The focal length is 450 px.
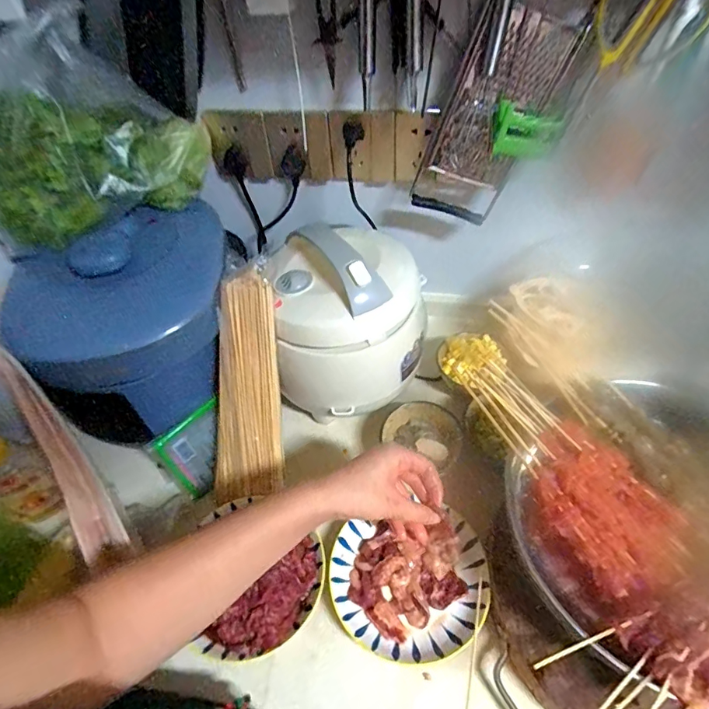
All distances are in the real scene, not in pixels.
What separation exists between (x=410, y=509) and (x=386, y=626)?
0.16 meters

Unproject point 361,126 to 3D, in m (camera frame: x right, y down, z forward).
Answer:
(0.009, -0.277, 0.544)

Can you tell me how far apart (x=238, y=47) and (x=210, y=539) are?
51.4cm

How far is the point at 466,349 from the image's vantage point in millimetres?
657

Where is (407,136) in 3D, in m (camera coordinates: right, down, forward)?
(0.066, -0.269, 0.552)

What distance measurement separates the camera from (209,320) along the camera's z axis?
528 millimetres

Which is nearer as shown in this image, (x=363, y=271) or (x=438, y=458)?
(x=363, y=271)

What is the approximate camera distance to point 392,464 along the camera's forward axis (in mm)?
434

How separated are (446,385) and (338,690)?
0.41 metres

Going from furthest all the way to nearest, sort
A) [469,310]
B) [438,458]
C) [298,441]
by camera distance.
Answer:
[469,310] > [298,441] > [438,458]

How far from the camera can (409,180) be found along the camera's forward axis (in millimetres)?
610

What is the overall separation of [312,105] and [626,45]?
0.33 metres

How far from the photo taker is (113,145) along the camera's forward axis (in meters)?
0.54

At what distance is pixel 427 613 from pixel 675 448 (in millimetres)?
325

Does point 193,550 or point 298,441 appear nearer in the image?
point 193,550

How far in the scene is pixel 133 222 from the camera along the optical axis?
0.60 metres

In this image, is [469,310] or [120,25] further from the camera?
[469,310]

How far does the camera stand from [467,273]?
0.72 metres

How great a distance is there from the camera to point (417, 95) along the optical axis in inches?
19.77

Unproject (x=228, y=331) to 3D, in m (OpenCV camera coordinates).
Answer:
(-0.152, -0.028, 0.539)

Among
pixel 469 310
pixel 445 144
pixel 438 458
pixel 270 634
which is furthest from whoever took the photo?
pixel 469 310

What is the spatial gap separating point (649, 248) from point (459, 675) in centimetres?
57.2

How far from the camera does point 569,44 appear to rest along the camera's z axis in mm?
454
